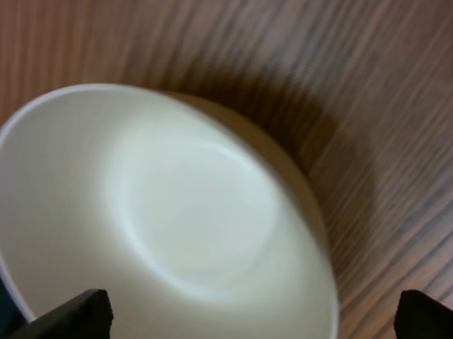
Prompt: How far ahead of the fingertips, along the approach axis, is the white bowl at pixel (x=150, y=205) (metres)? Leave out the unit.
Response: 0.110

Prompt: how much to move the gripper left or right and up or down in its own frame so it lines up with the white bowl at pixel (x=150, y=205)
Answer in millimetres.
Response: left by 59 and down by 27

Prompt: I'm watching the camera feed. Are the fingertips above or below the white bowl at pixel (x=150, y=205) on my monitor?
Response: below

